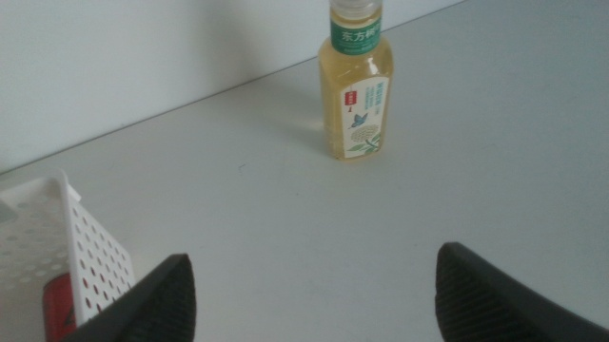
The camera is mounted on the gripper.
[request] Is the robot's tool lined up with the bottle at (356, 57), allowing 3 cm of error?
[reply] No.
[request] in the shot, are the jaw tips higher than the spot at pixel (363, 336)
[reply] Yes.
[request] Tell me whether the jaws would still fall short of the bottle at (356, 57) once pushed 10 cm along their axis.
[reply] Yes.
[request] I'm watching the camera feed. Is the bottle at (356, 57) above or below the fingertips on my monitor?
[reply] In the picture, the bottle at (356, 57) is above the fingertips.
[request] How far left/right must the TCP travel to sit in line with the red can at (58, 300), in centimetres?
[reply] From here, 22.0 cm left.
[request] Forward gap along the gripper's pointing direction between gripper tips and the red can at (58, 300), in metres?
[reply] Roughly 0.214 m.
